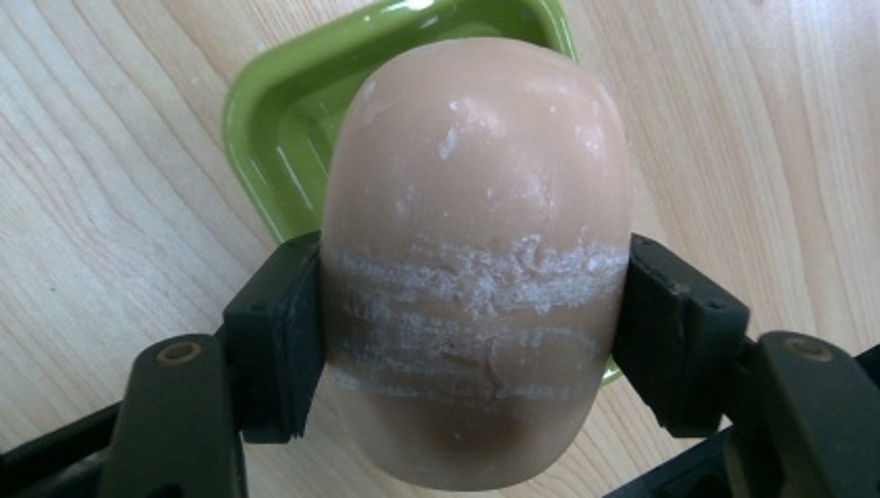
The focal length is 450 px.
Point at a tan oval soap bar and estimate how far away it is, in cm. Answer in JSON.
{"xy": [474, 241], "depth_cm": 6.9}
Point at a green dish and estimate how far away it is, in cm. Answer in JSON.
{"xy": [295, 88], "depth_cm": 11.6}
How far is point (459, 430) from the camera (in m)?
0.080
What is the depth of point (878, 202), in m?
0.182
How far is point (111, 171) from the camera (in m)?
0.139
